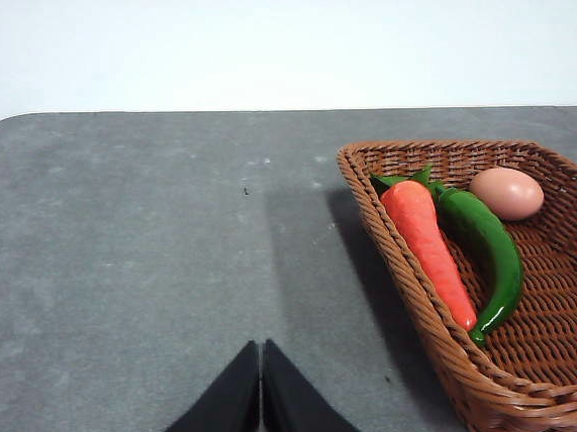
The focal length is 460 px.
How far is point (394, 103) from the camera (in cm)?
75.5
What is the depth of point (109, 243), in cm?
39.2
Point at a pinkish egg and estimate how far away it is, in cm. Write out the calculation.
Pixel: (508, 191)
Edge pixels: (486, 170), (533, 214)
Span in the image = sqrt((533 - 486)^2 + (214 - 170)^2) = 64 px
Physical span ≈ 5.4 cm
Distance from the camera = focal length * physical span / span in the image = 460 * 5.4 / 64 = 38.8 cm
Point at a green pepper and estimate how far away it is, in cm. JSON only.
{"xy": [470, 222], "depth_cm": 35.1}
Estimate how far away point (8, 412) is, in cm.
24.8
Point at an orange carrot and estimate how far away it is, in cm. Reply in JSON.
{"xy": [407, 201], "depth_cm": 34.8}
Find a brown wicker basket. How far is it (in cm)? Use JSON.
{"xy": [512, 391], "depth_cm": 18.5}
